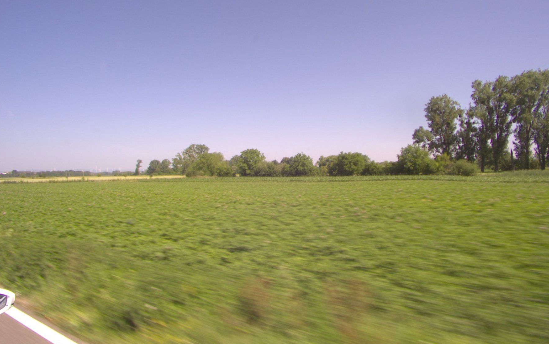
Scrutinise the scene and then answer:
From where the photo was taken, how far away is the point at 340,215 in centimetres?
1111

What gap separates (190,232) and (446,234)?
22.5 feet

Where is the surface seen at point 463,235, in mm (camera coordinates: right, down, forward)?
(4546, 1463, 7130)

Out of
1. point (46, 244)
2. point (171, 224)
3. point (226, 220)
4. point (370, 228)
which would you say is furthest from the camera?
point (226, 220)

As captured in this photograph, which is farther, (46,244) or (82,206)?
(82,206)

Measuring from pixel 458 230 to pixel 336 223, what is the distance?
11.0ft

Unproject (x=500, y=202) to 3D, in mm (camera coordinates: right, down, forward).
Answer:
(11048, 1423, 14470)

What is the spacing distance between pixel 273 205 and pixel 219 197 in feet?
29.9

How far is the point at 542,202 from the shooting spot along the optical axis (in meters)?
14.5

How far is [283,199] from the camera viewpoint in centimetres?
2170

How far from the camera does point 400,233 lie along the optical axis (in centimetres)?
748

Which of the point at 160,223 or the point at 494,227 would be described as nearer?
the point at 494,227

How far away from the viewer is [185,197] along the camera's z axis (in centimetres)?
2487

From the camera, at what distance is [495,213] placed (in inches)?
434

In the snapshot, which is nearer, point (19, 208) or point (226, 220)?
point (226, 220)

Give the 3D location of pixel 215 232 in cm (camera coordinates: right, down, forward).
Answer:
(-163, 162, 847)

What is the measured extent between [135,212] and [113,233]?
607 cm

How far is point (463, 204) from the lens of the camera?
48.4 feet

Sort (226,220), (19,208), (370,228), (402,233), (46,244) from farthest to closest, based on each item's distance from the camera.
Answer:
(19,208)
(226,220)
(370,228)
(402,233)
(46,244)

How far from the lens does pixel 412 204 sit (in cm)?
1539

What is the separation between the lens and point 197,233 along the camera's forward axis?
892 centimetres

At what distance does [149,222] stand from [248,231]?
408 centimetres

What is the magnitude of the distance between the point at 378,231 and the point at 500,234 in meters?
3.04
